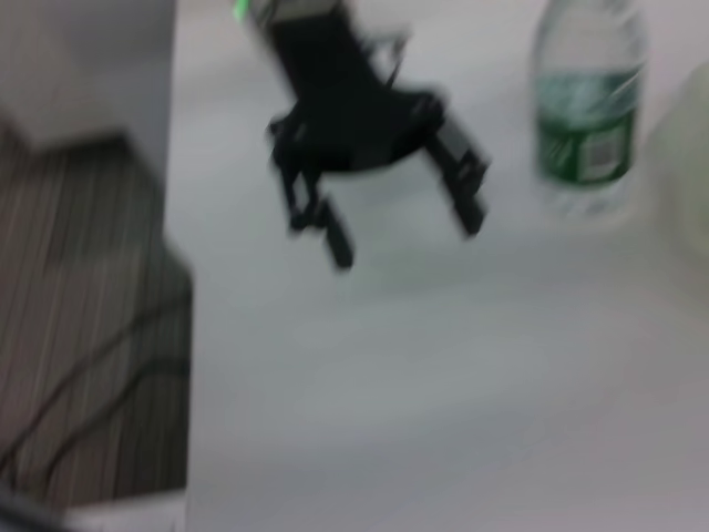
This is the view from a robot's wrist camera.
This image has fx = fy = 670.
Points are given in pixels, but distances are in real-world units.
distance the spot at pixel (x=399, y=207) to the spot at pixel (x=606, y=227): 0.140 meters.
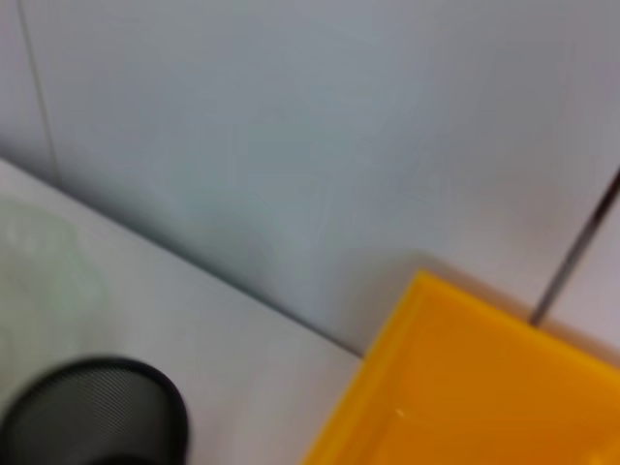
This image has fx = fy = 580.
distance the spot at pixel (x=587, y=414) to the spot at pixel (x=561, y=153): 0.154 meters.
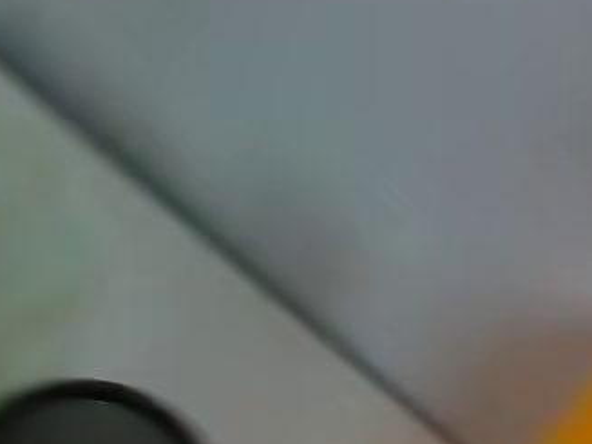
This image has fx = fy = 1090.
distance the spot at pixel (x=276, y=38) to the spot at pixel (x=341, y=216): 0.079 meters.
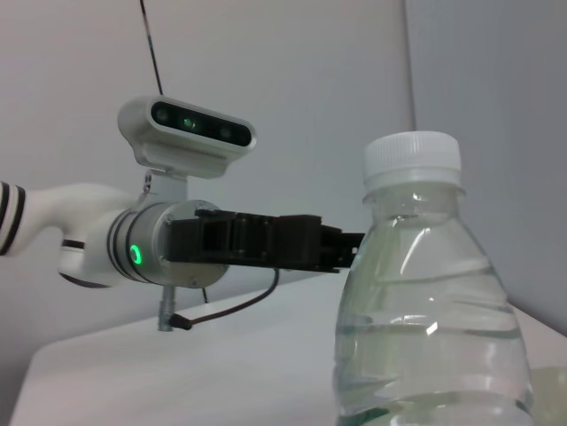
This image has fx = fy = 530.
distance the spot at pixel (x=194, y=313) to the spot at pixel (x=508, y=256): 0.436 meters.
